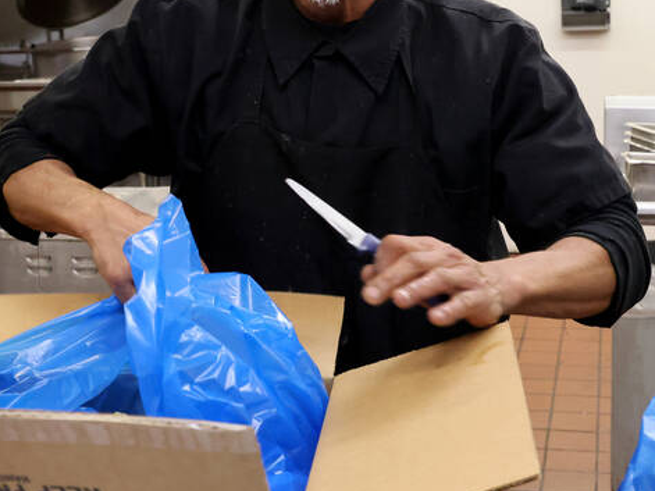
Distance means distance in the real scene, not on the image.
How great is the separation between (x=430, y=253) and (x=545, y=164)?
42cm

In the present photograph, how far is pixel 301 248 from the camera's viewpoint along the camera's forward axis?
147 cm

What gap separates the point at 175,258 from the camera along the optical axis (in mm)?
997

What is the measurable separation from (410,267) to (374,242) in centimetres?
6

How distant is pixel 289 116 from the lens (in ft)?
4.88

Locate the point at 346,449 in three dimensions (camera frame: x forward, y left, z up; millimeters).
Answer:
(855, -16, -160)

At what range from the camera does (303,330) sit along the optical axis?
1.09 metres

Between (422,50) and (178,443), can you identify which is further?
(422,50)

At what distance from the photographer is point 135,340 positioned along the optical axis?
913mm

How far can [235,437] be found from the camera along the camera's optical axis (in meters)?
0.62

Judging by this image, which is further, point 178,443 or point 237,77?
point 237,77

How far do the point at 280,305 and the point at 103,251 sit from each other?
0.67ft

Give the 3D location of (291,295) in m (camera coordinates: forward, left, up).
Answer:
(1.15, 0.04, -0.05)

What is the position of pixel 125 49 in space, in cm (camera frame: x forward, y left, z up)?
(153, 28, 27)

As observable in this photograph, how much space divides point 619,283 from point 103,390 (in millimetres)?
600

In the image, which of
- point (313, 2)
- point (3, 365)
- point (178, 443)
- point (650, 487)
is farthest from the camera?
point (313, 2)

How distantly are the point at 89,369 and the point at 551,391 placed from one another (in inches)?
124

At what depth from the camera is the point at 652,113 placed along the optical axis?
3431 millimetres

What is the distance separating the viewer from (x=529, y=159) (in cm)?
140

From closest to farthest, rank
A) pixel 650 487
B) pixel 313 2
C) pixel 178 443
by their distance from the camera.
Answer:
pixel 178 443, pixel 650 487, pixel 313 2

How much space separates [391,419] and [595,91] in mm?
4563

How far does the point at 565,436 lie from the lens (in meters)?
3.51
